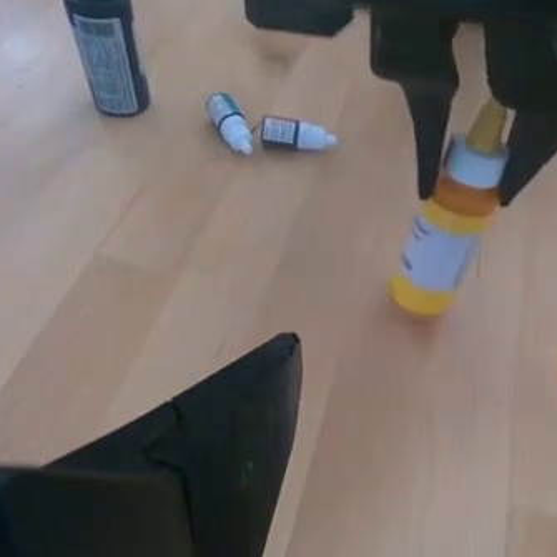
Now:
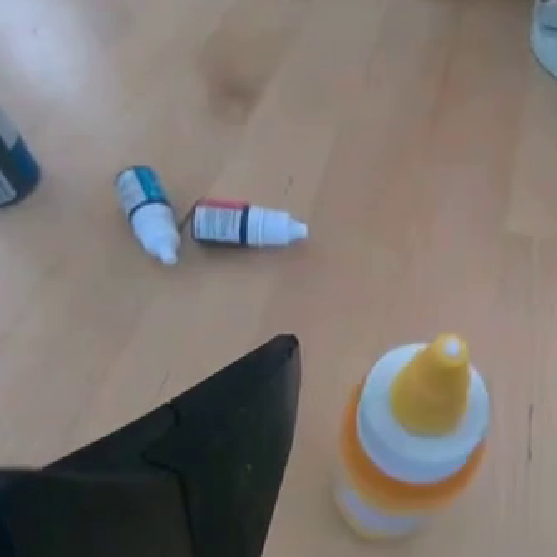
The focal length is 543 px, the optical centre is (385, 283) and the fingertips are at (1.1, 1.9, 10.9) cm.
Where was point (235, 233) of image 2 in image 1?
[290, 137]
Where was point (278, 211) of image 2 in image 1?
[318, 126]
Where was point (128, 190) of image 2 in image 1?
[218, 107]
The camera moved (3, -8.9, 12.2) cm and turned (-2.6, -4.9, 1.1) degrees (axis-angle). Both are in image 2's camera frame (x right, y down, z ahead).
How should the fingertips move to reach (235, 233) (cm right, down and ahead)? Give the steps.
Match in image 1: (290, 137)
Lens distortion: small
Corrected for the turn = (290, 137) rotated by (2.6, 4.9, -1.1) degrees = (333, 113)
Parallax in y = 113 - 233 = -120 px
Pixels from centre = 113 - 283 = -170 px
Depth = (focal length · move down - pixels from centre · move ahead) / parallax = (543 · (-8.9) - (-170) · 12.2) / (-120) = (-4832.7 - (-2074)) / (-120) = -2758.7 / (-120) = 23.0 cm
Right of the camera = (x - centre x) · depth / focal length = (235 - 385) · 23.0 / 543 = -6.4 cm
Down from the camera = (y - centre y) · depth / focal length = (233 - 283) · 23.0 / 543 = -2.1 cm
From the fingertips = (right, down, depth) - fingertips = (-6.4, -2.1, 23.0) - (1.1, 1.9, 10.9) = (-7.5, -4.0, 12.1) cm
Between the fingers? no
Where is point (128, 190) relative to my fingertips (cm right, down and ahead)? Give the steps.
Match in image 1: (218, 107)
Lens distortion: small
Corrected for the turn = (218, 107) rotated by (2.6, 4.9, -1.1) degrees = (262, 86)
Parallax in x = 262 - 128 = 134 px
Pixels from centre = 262 - 385 = -123 px
Depth = (focal length · move right - pixels from centre · move ahead) / parallax = (543 · 3 - (-123) · 12.2) / 134 = (1629 - (-1500.6)) / 134 = 3129.6 / 134 = 23.4 cm
Right of the camera = (x - centre x) · depth / focal length = (128 - 385) · 23.4 / 543 = -11.1 cm
Down from the camera = (y - centre y) · depth / focal length = (190 - 283) · 23.4 / 543 = -4.0 cm
From the fingertips = (right, down, depth) - fingertips = (-11.1, -4.0, 23.4) - (1.1, 1.9, 10.9) = (-12.2, -5.9, 12.5) cm
Between the fingers? no
